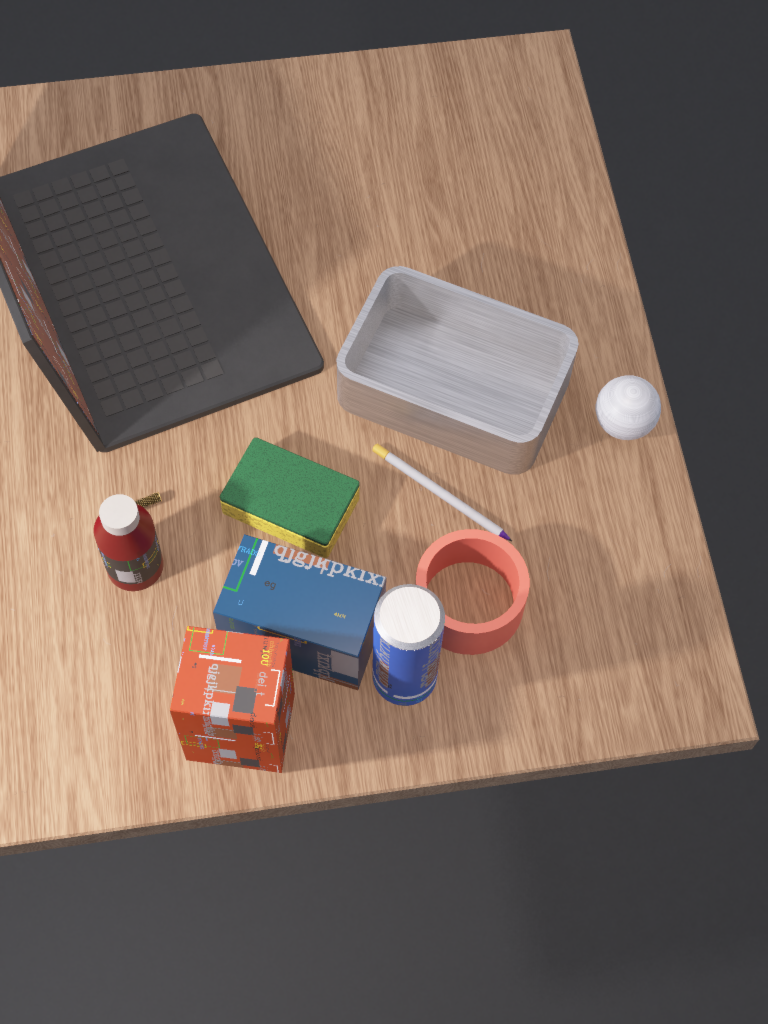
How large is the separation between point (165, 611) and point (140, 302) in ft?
0.992

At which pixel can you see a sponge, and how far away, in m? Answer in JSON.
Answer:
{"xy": [290, 497], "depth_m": 1.297}

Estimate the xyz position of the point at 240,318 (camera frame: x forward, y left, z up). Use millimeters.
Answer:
(1399, 131, 176)

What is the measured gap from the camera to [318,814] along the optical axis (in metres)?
2.111

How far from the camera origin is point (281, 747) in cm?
119.2

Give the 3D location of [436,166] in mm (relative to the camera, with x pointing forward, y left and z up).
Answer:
(1494, -51, 336)

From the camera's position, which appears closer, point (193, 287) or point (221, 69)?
point (193, 287)

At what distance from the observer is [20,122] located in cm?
150.9

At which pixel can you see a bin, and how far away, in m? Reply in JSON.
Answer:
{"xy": [455, 369], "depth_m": 1.389}

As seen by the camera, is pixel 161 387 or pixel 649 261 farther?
pixel 649 261

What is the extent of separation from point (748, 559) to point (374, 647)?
1.240m

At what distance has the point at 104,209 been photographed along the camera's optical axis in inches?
57.08

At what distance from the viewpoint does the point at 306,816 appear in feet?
6.921

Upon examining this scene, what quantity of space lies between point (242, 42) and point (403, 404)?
63.45 inches

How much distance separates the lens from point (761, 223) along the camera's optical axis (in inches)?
101.10

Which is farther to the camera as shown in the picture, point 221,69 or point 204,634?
point 221,69

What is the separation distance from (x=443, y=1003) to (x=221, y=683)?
1.037 metres

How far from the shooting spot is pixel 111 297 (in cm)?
140.5

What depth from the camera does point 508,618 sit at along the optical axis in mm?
1234
